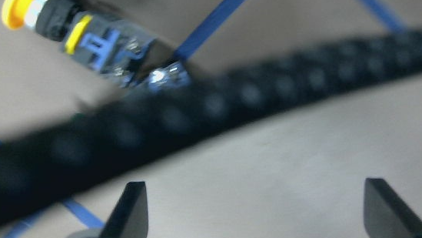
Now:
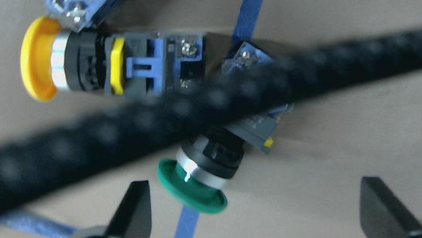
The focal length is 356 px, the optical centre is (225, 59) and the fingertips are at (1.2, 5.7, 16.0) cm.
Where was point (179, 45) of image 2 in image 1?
[130, 41]
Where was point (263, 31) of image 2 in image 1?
[198, 58]
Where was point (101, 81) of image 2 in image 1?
[60, 37]
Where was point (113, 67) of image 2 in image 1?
[73, 34]
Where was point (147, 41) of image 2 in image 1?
[107, 29]
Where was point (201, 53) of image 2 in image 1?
[143, 53]
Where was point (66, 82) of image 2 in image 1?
[34, 24]
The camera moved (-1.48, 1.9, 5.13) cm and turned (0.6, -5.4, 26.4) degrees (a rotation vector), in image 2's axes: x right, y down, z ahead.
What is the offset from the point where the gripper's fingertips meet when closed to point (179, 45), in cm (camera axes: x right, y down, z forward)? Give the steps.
Same point in image 1: (130, 41)
Lens distortion: small
Without the rotation = (130, 41) rotated by (-0.6, 5.4, -26.4) degrees = (167, 81)
Shift in y = 81 - 45 = 36 px
Pixels from centre = 81 - 59 = 22 px
Depth = (focal length · move down - pixels from centre · move ahead) / shift = (356 · 1.9 - 22 · 5.13) / 36 = (676.4 - 112.86) / 36 = 563.54 / 36 = 15.7 cm
Right of the camera = (x - centre x) · depth / focal length = (179 - 225) · 15.7 / 356 = -2.0 cm
Down from the camera = (y - centre y) · depth / focal length = (45 - 59) · 15.7 / 356 = -0.6 cm
From the fingertips = (right, down, depth) - fingertips = (-2.0, -0.6, 15.7) - (1.2, 5.7, 16.0) = (-3.2, -6.3, -0.3) cm
Would closing now pinch that exact spot? no
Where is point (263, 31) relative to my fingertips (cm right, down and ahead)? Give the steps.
Same point in image 1: (198, 58)
Lens distortion: small
Without the rotation = (198, 58) rotated by (-0.6, 5.4, -26.4) degrees = (234, 66)
Shift in y = 66 - 31 = 35 px
Pixels from centre = 66 - 59 = 7 px
Depth = (focal length · move down - pixels from centre · move ahead) / shift = (356 · 1.9 - 7 · 5.13) / 35 = (676.4 - 35.91) / 35 = 640.49 / 35 = 18.3 cm
Right of the camera = (x - centre x) · depth / focal length = (263 - 225) · 18.3 / 356 = 2.0 cm
Down from the camera = (y - centre y) · depth / focal length = (31 - 59) · 18.3 / 356 = -1.4 cm
From the fingertips = (right, down, depth) - fingertips = (2.0, -1.4, 18.3) - (1.2, 5.7, 16.0) = (0.8, -7.1, 2.3) cm
Would closing now pinch that exact spot? no
